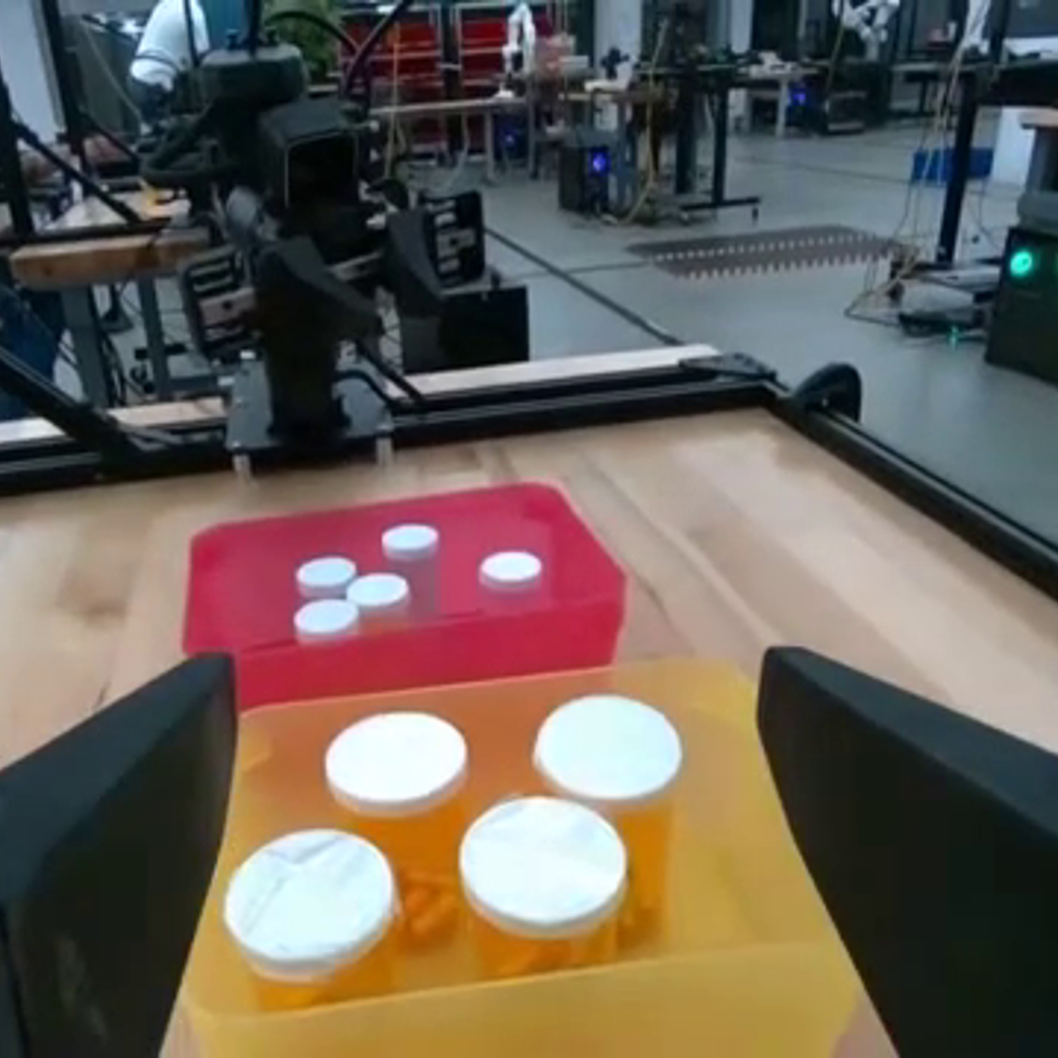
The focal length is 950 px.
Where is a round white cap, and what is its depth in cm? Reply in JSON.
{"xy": [401, 750], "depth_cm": 30.7}
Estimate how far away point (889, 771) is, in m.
0.083
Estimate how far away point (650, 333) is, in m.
3.345
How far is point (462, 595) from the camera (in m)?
0.485
